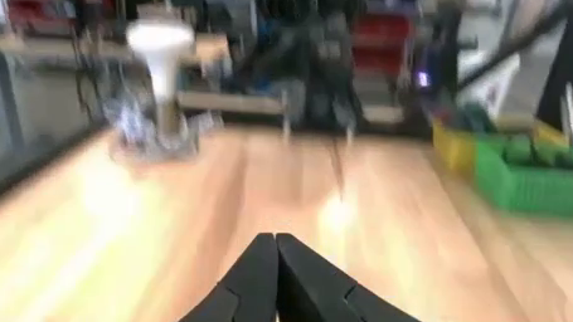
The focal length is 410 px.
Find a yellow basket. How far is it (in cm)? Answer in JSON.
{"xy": [453, 142], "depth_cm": 55.8}
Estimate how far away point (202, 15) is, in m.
2.76
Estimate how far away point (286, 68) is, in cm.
50.8
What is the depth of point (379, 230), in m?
0.43
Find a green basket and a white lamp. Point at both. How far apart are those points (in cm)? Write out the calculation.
Green basket: at (529, 190), depth ~ 45.2 cm
White lamp: at (159, 39), depth ~ 54.6 cm
Difference in the image plane ~ 47.7 cm
Depth difference = 54.6 - 45.2 = 9.4 cm
Straight-line distance = sqrt(difference in the image plane**2 + depth difference**2) = sqrt(47.7**2 + 9.4**2) = 48.6 cm
